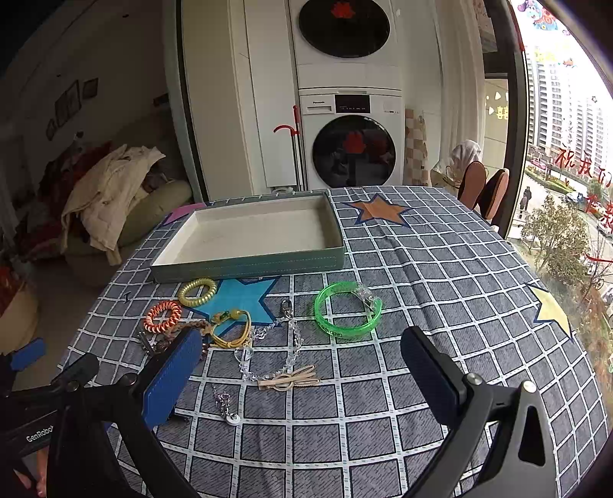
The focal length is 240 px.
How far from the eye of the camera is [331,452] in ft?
0.46

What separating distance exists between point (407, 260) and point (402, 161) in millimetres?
1210

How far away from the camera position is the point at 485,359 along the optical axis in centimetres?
17.3

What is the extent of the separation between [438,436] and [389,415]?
5.1 centimetres

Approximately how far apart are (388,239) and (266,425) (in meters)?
0.32

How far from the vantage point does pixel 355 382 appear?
0.619ft

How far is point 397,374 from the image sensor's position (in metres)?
0.19

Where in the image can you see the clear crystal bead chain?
(293,337)

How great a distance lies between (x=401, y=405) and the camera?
16.1 centimetres

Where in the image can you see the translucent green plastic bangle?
(347, 310)

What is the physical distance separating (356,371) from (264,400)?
3.43 inches

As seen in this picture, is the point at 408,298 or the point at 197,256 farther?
the point at 197,256

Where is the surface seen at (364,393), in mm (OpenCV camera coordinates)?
(56, 116, 178)

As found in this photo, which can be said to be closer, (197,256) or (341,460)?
(341,460)

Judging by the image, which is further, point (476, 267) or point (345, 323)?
point (476, 267)

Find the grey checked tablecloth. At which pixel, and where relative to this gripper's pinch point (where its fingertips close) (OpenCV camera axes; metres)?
(441,307), offset (0.167, 0.017, 0.112)

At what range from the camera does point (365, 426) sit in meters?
0.15

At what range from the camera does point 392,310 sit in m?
0.25

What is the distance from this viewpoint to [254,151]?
118.9cm

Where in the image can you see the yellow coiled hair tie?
(197, 292)

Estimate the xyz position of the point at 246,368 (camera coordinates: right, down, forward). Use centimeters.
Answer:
(-5.3, 10.5, 21.1)
